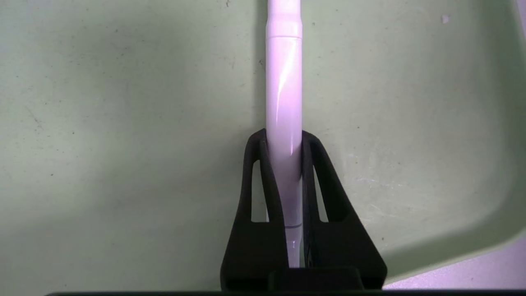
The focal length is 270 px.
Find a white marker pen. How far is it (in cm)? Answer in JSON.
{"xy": [283, 82], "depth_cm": 11.0}
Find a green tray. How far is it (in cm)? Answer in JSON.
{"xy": [123, 123], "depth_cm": 13.0}
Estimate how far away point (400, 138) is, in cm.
13.1
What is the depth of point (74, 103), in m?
0.129
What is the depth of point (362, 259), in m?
0.068
